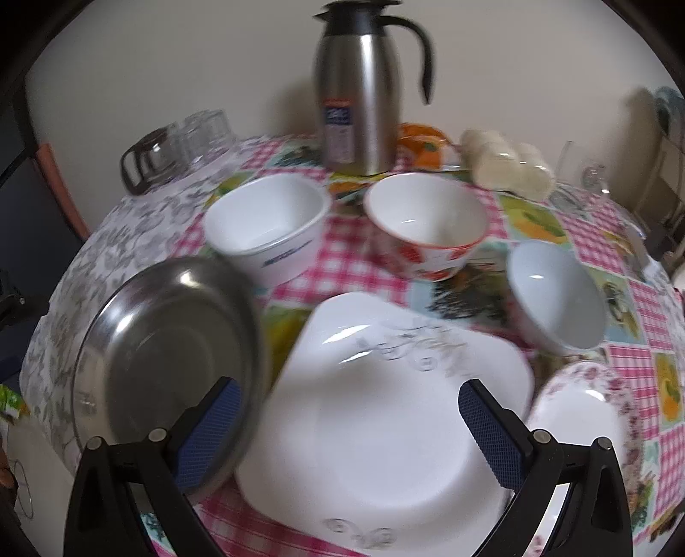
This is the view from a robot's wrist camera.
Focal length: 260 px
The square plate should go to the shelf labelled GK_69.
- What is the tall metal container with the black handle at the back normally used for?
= It is normally used for keeping drinks hot or cold and pouring them.
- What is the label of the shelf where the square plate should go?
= The square plate should go to the shelf labelled GK_69.
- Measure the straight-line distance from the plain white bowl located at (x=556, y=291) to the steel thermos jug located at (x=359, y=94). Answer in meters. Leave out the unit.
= 0.318
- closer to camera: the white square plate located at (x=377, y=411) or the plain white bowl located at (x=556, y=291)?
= white square plate
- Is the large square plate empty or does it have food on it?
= The large square plate is empty.
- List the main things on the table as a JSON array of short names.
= ["steel thermos jug", "white bowl", "white bowl with red pattern", "pale bowl", "metal bowl", "white square plate", "plate with patterned rim", "orange packet", "clear glasses", "patterned tablecloth"]
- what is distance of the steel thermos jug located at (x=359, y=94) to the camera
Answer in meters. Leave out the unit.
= 0.253
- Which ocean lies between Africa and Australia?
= The Indian Ocean lies between Africa and Australia.
